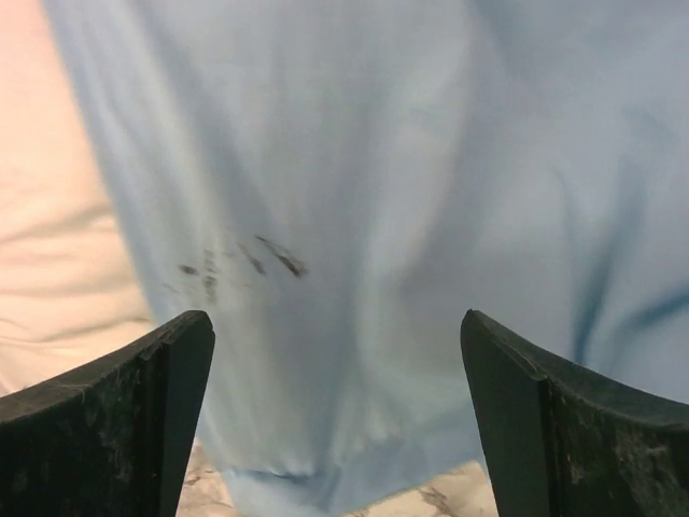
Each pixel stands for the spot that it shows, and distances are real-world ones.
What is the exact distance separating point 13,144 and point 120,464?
133 millimetres

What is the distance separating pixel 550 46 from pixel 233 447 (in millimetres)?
216

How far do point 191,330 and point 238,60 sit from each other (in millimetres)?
84

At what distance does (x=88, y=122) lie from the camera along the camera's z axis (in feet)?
0.52

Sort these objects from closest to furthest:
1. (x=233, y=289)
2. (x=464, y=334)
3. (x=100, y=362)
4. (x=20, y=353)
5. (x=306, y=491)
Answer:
1. (x=100, y=362)
2. (x=464, y=334)
3. (x=233, y=289)
4. (x=20, y=353)
5. (x=306, y=491)

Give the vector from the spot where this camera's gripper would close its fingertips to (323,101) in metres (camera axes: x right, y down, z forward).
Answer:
(-0.004, -0.072, 0.006)

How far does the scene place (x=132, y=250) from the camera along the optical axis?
17.5 cm

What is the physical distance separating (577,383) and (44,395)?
0.10 meters

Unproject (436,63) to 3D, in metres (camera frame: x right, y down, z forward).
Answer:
(0.031, -0.066, 0.158)

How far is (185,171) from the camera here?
16.2 cm

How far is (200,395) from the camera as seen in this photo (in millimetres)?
138

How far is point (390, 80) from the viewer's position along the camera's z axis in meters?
0.16

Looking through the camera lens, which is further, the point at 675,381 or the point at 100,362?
the point at 675,381

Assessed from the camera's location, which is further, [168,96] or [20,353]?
[20,353]

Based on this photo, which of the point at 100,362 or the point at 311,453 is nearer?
the point at 100,362

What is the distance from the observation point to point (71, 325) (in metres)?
0.19

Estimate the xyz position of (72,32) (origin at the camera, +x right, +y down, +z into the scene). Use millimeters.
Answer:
(-86, -71, 148)

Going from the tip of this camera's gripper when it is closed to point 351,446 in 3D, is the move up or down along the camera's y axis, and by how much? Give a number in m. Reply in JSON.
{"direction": "down", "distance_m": 0.072}

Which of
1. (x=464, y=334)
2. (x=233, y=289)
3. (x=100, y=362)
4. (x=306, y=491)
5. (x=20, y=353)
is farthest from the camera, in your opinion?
(x=306, y=491)

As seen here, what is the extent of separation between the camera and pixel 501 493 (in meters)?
0.11

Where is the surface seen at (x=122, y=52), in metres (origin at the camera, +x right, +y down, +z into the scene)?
(-0.070, -0.065, 0.148)

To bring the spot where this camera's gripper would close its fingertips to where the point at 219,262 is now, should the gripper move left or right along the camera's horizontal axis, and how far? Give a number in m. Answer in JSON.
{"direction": "left", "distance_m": 0.044}

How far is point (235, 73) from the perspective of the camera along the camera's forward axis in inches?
5.83

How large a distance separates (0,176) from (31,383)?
0.325 ft

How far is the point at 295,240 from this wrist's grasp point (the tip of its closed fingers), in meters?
0.04

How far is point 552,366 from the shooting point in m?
0.09
